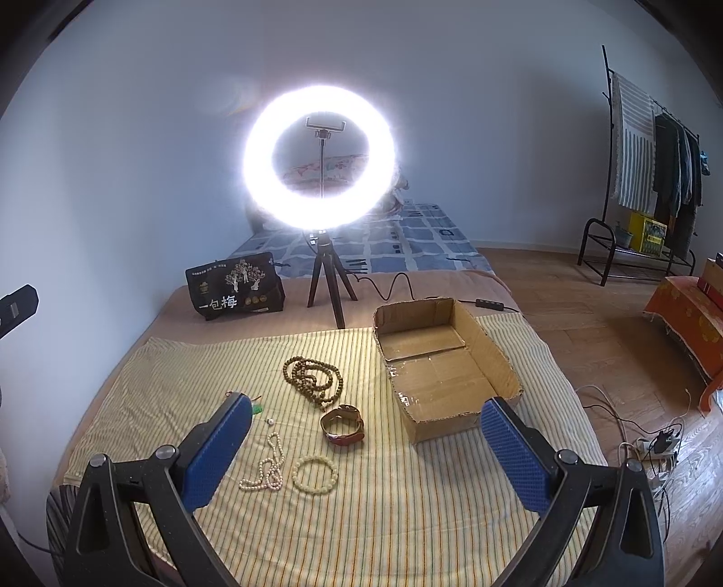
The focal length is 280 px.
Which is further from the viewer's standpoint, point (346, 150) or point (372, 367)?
point (346, 150)

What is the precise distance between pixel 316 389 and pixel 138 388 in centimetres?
39.5

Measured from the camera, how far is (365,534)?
0.796 ft

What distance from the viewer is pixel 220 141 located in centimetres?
89.8

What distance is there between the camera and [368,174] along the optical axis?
46.3 centimetres

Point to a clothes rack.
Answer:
[607,151]

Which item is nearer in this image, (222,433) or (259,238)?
(222,433)

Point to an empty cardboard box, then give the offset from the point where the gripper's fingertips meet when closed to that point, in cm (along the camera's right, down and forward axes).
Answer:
[445, 366], offset (13.9, 5.3, 32.6)

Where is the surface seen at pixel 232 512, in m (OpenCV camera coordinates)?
(-0.167, 0.253, 0.258)

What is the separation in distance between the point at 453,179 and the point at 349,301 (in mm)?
1382

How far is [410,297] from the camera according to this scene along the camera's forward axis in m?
0.660

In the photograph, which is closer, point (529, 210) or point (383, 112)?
point (383, 112)

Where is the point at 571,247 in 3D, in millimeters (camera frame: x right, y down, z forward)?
(1661, -532, 1720)

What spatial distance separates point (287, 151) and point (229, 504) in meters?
1.721

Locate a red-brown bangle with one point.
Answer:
(343, 427)

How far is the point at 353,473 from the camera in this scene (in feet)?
1.029

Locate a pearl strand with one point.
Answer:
(267, 467)

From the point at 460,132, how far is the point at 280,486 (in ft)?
6.207

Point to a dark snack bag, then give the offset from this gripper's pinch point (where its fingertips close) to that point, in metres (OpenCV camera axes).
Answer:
(235, 291), offset (-0.301, -0.089, 0.475)

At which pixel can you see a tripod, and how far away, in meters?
(322, 156), 0.443 meters

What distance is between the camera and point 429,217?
1369 millimetres

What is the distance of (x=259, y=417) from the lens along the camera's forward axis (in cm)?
39.0

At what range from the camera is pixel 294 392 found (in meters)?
0.432
